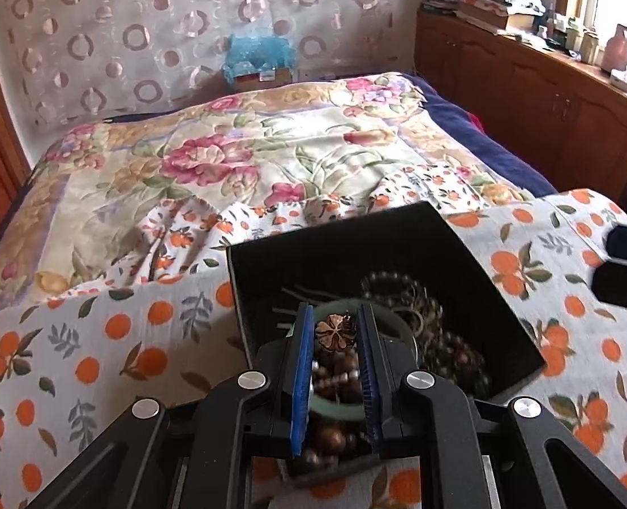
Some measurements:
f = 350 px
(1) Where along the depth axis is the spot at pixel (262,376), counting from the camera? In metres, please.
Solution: 0.081 metres
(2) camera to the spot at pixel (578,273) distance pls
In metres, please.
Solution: 0.232 metres
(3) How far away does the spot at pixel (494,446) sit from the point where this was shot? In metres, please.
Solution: 0.063 metres
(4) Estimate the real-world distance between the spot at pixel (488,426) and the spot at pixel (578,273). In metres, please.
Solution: 0.248 metres
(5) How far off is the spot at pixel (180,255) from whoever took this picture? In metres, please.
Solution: 0.584 metres
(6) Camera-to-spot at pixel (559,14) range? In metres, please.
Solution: 1.076 metres
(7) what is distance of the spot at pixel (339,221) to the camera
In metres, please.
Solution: 0.198 metres
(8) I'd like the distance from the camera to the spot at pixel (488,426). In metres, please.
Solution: 0.066 metres
